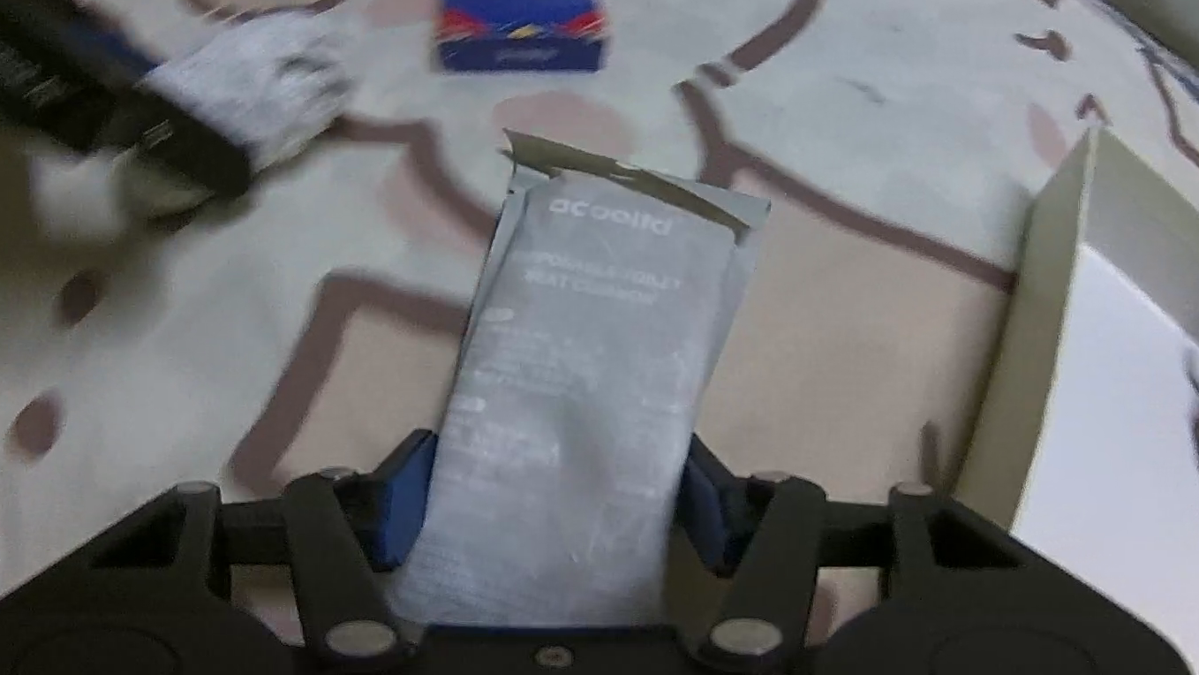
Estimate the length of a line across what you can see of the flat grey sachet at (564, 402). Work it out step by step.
Physical span ≈ 4.8 cm
Edge pixels: (456, 375), (690, 435)
Span in the image = sqrt((690 - 456)^2 + (435 - 375)^2) = 242 px
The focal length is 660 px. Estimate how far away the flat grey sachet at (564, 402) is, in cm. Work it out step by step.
Distance from the camera = focal length * physical span / span in the image = 660 * 4.8 / 242 = 13.1 cm
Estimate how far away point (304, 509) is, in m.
0.083
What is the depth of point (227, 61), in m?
0.165
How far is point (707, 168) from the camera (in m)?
0.210
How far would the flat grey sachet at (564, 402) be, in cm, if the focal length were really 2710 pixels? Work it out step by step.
Distance from the camera = focal length * physical span / span in the image = 2710 * 4.8 / 242 = 53.8 cm
